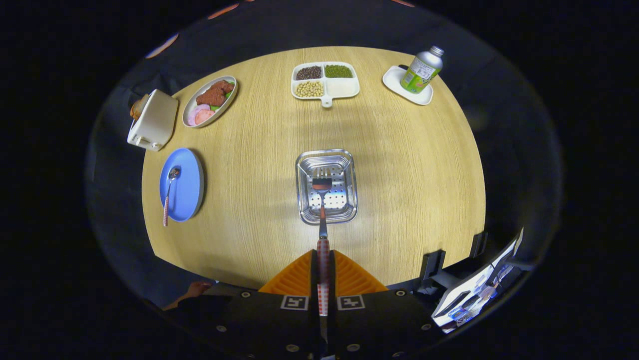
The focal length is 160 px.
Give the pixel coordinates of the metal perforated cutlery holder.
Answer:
(349, 165)

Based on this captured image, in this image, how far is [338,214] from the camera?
0.916ft

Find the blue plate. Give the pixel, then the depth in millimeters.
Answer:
[189,187], 309 millimeters

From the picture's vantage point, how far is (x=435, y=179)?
0.935 ft

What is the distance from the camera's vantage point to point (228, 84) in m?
0.31

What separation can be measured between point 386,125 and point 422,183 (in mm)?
153

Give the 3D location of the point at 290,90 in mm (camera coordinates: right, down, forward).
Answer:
(-78, -260, 318)

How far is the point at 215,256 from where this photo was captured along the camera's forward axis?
30.4 centimetres

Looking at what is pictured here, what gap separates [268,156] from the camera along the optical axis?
0.31 metres

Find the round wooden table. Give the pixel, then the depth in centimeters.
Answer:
(409, 165), 28.9 centimeters

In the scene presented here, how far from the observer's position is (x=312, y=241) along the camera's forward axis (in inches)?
11.52

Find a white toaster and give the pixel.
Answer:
[152, 119]

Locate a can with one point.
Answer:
(422, 70)

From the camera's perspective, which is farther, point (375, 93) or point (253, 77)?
point (253, 77)

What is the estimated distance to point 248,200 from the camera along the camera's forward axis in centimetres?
30.4

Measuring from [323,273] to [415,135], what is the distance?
0.33m

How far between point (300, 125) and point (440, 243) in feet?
1.38

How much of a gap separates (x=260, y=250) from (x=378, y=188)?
274 millimetres

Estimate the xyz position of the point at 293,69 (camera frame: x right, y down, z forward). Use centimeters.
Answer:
(-7.5, -33.9, 30.8)

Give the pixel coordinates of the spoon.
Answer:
(168, 193)

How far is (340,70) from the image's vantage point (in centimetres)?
30.0

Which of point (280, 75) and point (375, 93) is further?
point (280, 75)

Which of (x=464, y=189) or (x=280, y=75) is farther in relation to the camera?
(x=280, y=75)
